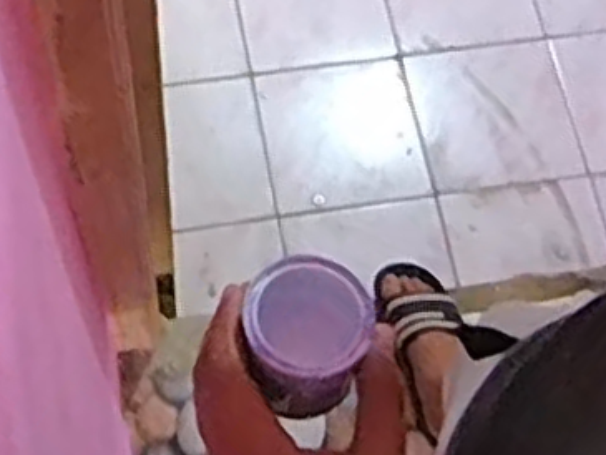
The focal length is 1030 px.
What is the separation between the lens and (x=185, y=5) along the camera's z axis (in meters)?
2.066

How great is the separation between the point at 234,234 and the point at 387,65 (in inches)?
19.07

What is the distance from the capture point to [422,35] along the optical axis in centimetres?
210.6

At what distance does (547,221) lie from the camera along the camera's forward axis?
1.998 meters

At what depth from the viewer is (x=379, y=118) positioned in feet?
6.693

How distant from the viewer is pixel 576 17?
215.0 cm

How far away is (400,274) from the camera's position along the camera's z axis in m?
1.549

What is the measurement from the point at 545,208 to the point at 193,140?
0.684 metres

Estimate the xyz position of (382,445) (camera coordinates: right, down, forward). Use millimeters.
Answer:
(34, 94, 452)

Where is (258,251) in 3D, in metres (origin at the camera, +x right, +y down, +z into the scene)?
(-0.084, 0.045, 1.915)

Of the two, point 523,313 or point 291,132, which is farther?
point 291,132

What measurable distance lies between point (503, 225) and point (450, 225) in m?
0.099

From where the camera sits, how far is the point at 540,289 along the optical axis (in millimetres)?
1604

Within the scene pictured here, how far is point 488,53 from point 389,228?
437 mm

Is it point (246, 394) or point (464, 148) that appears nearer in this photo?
point (246, 394)

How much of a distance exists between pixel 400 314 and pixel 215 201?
0.557 m

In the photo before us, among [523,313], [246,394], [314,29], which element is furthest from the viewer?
[314,29]

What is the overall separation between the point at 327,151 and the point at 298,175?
0.080 m

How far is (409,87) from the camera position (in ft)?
6.782

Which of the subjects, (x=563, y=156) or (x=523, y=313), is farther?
(x=563, y=156)

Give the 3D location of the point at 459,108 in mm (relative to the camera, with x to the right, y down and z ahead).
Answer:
(307, -234, 2052)

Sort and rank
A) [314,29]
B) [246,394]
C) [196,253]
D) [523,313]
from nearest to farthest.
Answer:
[246,394], [523,313], [196,253], [314,29]

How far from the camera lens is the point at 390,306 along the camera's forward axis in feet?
4.950
